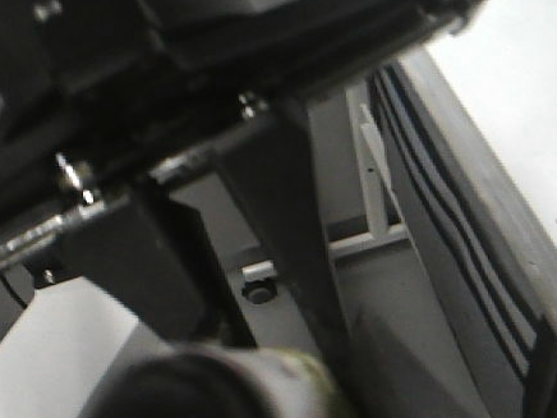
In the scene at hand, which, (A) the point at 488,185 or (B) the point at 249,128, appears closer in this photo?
(B) the point at 249,128

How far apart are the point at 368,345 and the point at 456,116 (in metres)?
0.281

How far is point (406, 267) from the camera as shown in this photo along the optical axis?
1.327m

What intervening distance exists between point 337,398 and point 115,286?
6.4cm

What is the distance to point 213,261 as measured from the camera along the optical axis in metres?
0.143

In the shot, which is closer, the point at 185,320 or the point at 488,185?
the point at 185,320

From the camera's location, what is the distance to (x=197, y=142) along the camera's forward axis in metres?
0.140

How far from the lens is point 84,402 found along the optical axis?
44.6 centimetres

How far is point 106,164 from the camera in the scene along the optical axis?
13.2cm

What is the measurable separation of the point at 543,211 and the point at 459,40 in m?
0.128

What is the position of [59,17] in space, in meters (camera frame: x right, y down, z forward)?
(-0.043, -0.038, 0.122)

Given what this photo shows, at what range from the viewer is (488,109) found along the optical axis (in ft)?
1.094

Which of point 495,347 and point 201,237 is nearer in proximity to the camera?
point 201,237

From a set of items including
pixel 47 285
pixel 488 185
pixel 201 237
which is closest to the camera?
pixel 201 237

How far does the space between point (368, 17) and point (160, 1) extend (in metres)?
0.047

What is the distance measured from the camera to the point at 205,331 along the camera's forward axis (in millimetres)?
106

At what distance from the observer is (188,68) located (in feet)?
0.409

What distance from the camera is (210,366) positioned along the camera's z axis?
75mm

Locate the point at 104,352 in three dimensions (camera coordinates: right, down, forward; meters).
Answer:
(-0.123, 0.100, 0.447)

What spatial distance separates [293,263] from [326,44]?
0.050 m

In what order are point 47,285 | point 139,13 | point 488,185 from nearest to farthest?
point 139,13, point 488,185, point 47,285

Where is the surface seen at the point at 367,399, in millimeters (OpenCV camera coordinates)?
(12, 27, 89)

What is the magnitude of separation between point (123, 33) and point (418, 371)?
3.25 inches
